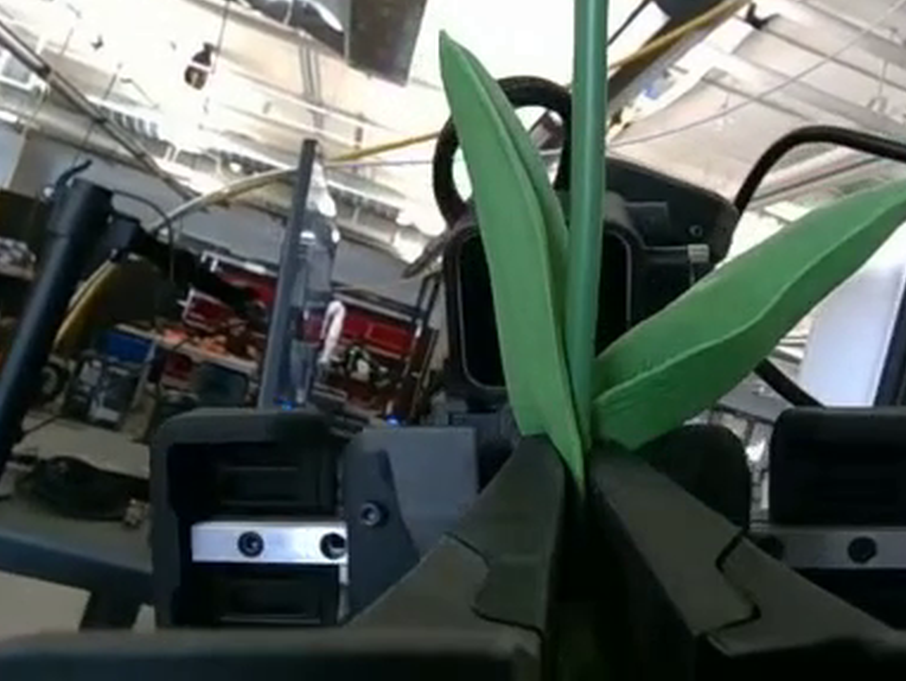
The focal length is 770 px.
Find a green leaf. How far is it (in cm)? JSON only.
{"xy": [688, 354], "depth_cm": 10.6}
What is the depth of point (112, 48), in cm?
488.3
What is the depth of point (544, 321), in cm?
10.1
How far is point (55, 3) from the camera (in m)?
4.743
